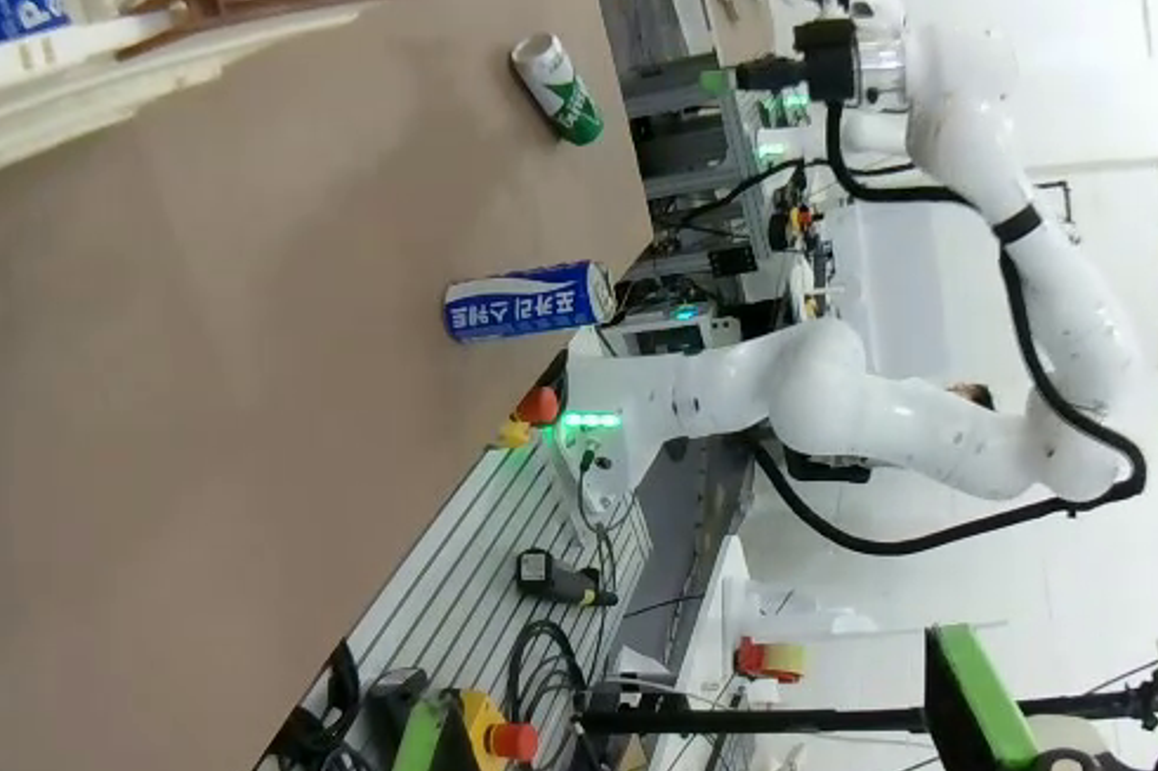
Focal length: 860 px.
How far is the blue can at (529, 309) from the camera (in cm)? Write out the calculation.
True size ≈ 5.1 cm
Edge pixels: (523, 272), (533, 333)
Size in the image = √((533 − 523)² + (333 − 272)²) = 62 px
Distance from the camera = focal length × true size / size in the image = 860 × 5.1 / 62 = 70.7 cm
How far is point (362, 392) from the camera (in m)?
0.614
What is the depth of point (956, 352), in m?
3.851
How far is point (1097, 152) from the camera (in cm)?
327.3
